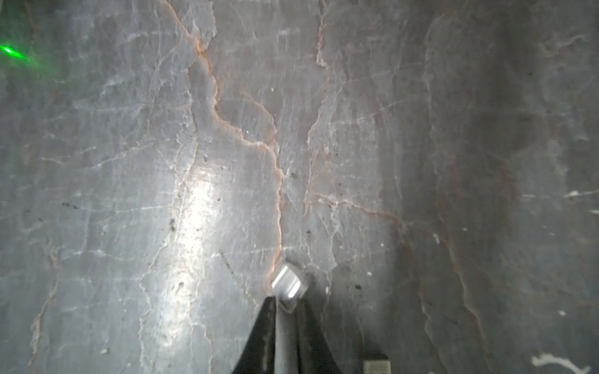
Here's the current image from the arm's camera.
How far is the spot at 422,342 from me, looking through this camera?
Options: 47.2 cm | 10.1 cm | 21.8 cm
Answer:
10.1 cm
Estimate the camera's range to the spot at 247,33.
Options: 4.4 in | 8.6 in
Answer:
4.4 in
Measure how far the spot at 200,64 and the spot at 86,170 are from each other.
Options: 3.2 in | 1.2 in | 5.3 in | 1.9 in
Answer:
3.2 in
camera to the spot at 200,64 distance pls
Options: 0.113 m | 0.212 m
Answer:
0.113 m
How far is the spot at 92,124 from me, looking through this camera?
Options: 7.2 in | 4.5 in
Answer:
4.5 in
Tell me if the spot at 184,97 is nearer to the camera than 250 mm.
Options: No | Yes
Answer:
Yes
